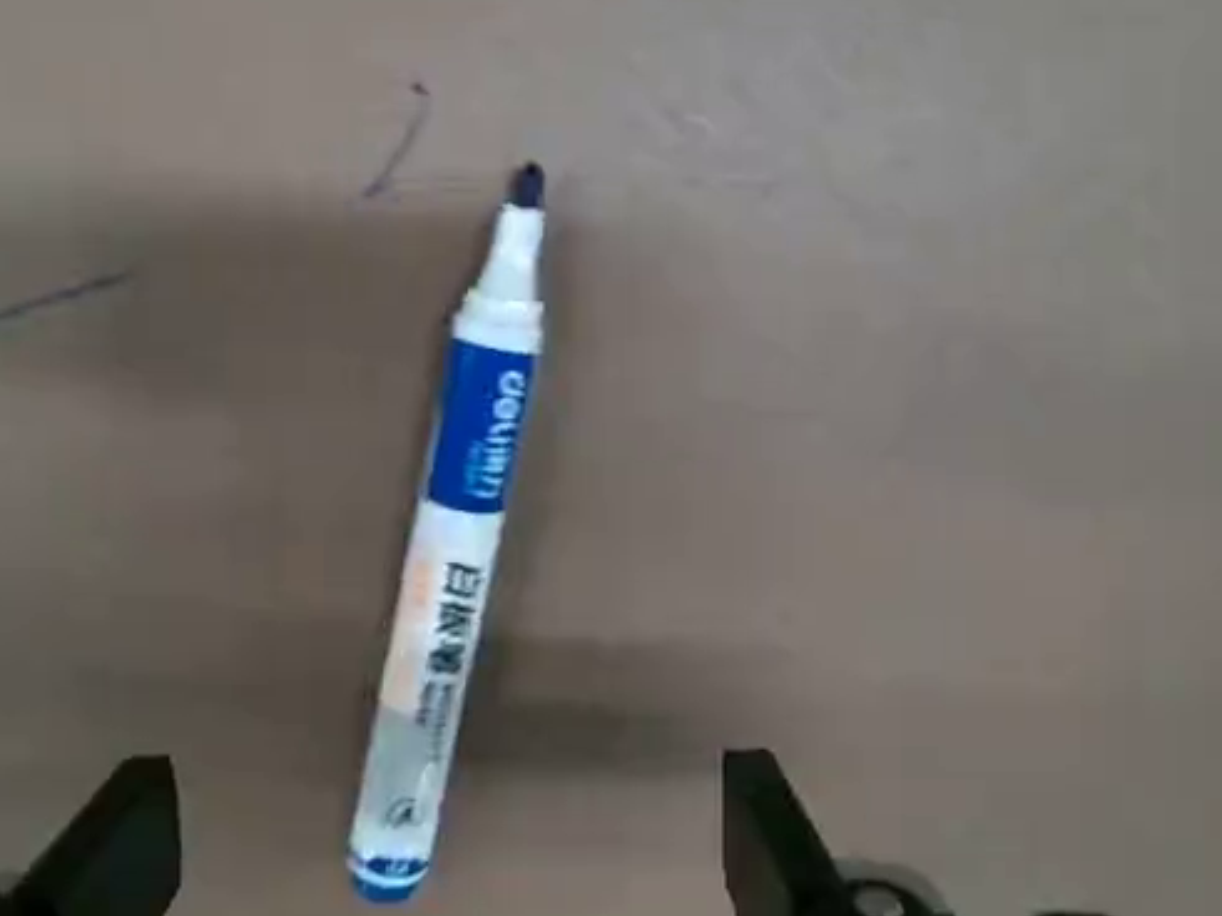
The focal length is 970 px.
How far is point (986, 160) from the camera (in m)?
0.162
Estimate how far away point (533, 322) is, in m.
0.161
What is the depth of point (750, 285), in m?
0.167
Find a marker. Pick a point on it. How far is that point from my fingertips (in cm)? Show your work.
Where the fingertips would meet: pixel (457, 762), depth ~ 15.6 cm
Marker: pixel (446, 546), depth ~ 16.5 cm
Forward = object depth - fingertip depth = 16.5 - 15.6 = 0.9 cm
Right of the fingertips ~ -0.2 cm
Down from the fingertips ~ -3.4 cm
Distance = sqrt(forward**2 + right**2 + down**2) = sqrt(0.9**2 + (-0.2)**2 + (-3.4)**2) = 3.5 cm
